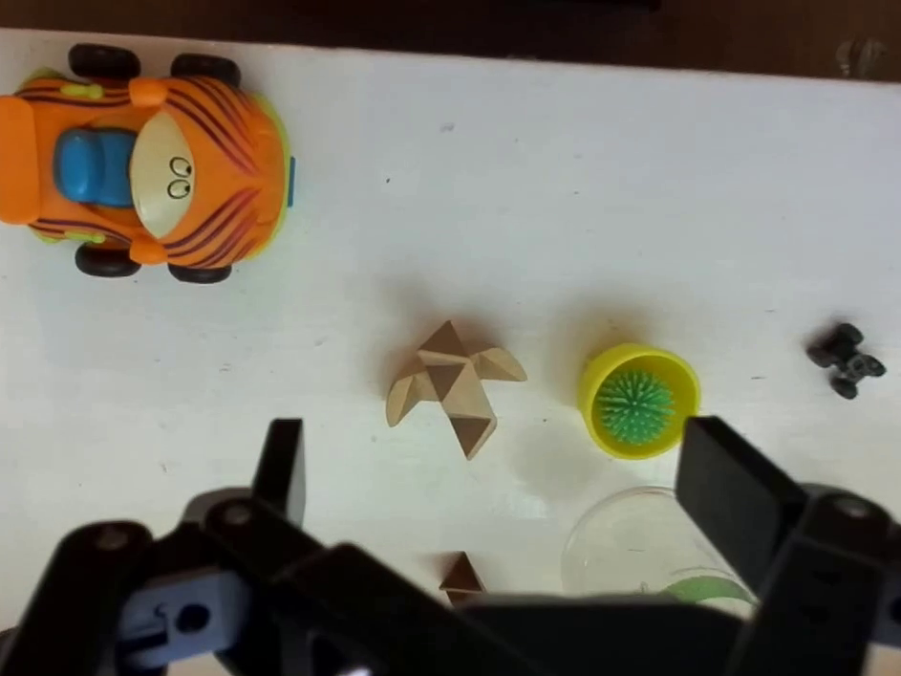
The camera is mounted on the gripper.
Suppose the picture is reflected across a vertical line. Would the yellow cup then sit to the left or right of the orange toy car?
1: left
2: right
1: left
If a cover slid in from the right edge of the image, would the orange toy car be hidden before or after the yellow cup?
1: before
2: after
2: after
